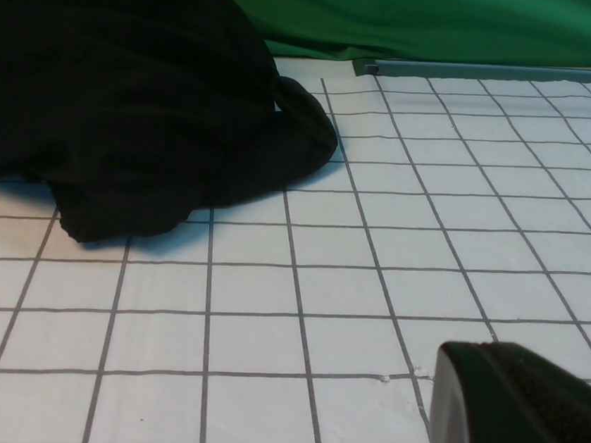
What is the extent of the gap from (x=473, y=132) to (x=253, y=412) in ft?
1.090

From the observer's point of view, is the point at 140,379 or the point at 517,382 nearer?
the point at 517,382

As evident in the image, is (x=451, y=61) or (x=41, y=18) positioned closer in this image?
(x=41, y=18)

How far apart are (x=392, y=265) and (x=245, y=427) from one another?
0.462 ft

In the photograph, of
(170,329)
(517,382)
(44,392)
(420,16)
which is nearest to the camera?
(517,382)

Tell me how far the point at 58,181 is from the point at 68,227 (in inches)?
1.04

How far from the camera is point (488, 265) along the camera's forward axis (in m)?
0.378

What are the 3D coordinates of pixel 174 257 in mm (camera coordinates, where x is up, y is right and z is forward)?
(-21, -69, 358)

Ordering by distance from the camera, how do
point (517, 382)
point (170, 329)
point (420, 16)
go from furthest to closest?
point (420, 16)
point (170, 329)
point (517, 382)

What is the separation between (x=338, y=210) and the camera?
1.351 feet

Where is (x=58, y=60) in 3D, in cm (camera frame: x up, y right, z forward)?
(9.3, -13.8, 36.1)

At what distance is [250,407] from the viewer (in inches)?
10.91

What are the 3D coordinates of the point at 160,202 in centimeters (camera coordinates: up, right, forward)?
(1.1, -7.6, 35.5)

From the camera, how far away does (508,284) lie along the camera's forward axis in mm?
366

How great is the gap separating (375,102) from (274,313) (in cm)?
28.3

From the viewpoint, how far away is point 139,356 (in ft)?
0.969

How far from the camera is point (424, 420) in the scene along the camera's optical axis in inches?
11.09

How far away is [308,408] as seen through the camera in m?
0.280

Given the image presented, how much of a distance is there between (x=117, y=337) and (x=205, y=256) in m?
0.077

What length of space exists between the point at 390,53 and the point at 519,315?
37.2cm

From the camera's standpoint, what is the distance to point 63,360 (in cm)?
28.8

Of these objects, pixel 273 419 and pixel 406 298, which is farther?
pixel 406 298

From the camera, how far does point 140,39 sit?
0.380 metres
